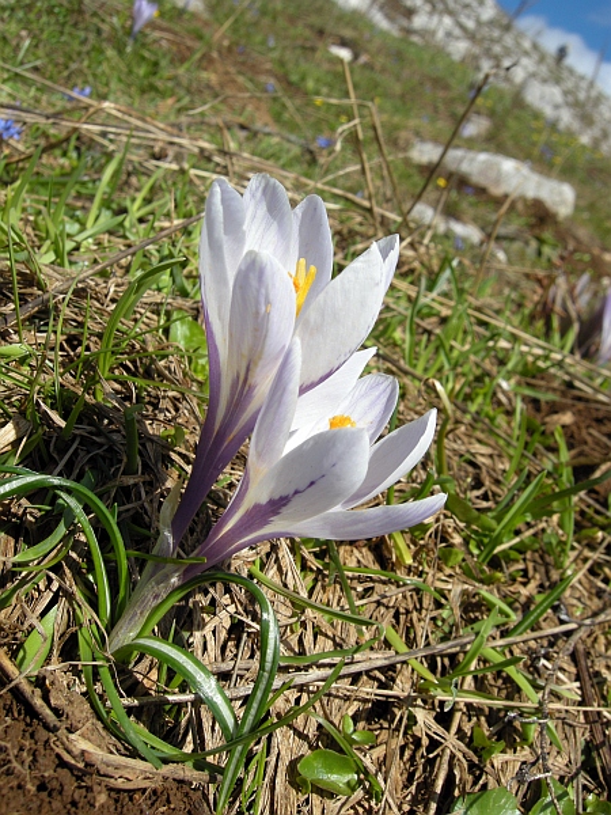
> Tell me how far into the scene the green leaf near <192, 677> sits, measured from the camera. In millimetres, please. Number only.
262
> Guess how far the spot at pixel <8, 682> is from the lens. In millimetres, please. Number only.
264
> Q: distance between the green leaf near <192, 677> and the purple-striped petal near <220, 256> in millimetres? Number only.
102
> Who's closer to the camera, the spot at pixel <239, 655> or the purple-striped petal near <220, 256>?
purple-striped petal near <220, 256>
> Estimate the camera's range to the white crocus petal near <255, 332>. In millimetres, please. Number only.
244
